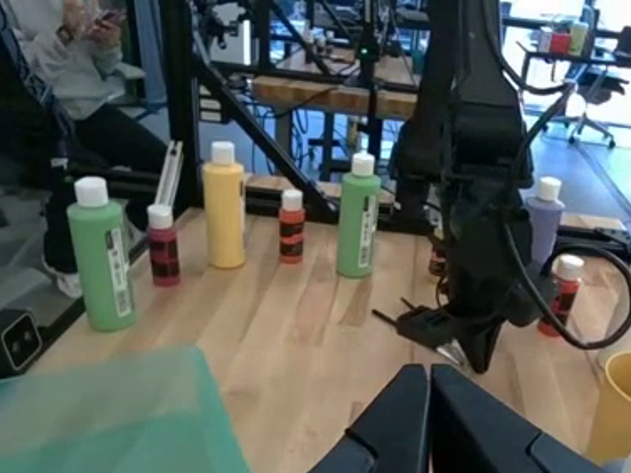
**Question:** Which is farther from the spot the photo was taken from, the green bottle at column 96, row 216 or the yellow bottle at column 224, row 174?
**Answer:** The yellow bottle is the farther one.

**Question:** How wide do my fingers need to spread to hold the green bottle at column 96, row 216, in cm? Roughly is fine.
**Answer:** Looks like 5 centimeters.

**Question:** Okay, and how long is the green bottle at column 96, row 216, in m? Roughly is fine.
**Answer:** I'd say 0.16 meters.

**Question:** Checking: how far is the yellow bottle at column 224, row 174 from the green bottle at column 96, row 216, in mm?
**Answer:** Looks like 173 millimeters.

